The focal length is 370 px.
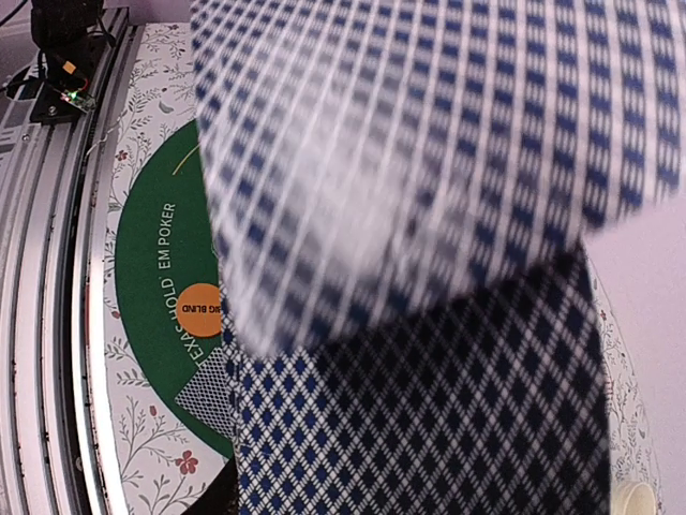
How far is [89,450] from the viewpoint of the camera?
214 mm

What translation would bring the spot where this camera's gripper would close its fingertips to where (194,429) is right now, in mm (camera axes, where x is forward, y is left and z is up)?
(154, 119, -85)

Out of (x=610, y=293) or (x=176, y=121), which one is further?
(x=610, y=293)

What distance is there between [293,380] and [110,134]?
16.64 inches

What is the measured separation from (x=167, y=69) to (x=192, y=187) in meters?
0.223

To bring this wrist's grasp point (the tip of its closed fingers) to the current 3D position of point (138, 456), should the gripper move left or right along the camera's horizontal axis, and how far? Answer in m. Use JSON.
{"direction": "left", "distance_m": 0.161}

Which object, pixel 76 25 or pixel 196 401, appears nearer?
pixel 196 401

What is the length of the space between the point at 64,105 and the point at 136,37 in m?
0.206

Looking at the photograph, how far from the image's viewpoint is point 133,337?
0.863 feet

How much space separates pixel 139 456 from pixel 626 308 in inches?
27.02

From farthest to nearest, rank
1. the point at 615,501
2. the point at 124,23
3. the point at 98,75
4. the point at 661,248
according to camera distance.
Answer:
the point at 124,23
the point at 661,248
the point at 98,75
the point at 615,501

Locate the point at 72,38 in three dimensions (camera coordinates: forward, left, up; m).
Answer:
(0.307, 0.337, 0.268)

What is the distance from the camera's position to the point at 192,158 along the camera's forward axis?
36.5 centimetres

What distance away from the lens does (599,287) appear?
20.51 inches

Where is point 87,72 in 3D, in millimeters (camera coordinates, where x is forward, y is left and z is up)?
(356, 339, 241)

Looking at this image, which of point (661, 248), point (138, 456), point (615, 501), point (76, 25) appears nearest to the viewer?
point (138, 456)

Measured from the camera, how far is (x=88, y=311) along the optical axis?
0.270m

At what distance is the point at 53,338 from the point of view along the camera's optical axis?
235mm

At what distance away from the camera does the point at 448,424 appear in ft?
0.153

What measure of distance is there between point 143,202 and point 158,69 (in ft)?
0.769

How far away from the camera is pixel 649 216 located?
0.437 metres

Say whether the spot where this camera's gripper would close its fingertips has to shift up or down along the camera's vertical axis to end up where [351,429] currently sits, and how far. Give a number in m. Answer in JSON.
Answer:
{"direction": "up", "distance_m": 0.026}

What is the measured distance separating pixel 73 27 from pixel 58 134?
0.132 m

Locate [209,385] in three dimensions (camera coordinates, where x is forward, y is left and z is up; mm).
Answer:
(266, 108, -104)

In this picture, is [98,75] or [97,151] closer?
[97,151]

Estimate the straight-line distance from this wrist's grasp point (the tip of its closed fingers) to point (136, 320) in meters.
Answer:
0.250

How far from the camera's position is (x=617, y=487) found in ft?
0.906
